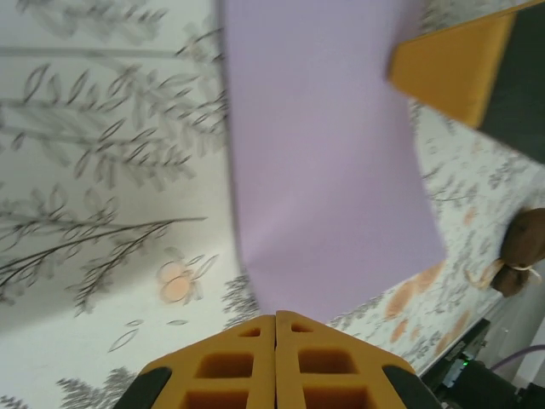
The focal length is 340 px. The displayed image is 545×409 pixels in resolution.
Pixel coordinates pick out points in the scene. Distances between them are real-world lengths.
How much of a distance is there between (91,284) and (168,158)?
1.60 inches

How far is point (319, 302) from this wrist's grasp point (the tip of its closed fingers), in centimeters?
7.8

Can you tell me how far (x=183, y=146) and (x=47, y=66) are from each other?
0.04 metres

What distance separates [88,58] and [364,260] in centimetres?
15.3

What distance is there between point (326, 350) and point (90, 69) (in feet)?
0.26

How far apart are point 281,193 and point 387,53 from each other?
7.1cm

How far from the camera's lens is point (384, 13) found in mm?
124

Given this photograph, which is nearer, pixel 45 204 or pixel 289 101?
pixel 45 204

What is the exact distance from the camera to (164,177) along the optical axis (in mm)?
94

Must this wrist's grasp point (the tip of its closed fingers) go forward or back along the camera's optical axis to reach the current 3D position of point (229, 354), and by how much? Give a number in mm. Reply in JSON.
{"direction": "back", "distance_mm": 22}

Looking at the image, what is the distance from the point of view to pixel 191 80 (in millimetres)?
88

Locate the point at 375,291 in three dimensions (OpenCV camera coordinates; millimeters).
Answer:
(64, 52, 200)

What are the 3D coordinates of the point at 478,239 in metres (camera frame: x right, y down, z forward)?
(0.191, 0.032, 0.304)

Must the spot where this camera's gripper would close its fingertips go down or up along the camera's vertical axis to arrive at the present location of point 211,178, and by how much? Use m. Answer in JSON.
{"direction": "up", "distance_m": 0.043}

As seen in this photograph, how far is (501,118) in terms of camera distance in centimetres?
11.4

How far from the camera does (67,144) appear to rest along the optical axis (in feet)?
0.25

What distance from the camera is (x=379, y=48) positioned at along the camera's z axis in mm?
129

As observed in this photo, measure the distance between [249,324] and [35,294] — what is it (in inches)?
2.14

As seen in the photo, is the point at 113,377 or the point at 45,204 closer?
the point at 45,204

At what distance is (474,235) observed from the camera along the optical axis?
0.29 meters

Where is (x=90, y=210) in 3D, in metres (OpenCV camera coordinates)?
(-0.045, 0.002, 0.085)

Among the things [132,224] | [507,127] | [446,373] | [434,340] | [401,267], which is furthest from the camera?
[446,373]

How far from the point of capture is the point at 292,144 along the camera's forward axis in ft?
0.39

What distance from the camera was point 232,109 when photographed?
9.9cm

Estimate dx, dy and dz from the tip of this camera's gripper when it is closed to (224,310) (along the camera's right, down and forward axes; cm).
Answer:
(-1.9, 0.6, 3.5)

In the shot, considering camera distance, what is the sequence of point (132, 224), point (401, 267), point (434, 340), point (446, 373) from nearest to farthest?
point (132, 224), point (401, 267), point (434, 340), point (446, 373)

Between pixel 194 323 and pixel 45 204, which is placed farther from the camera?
pixel 194 323
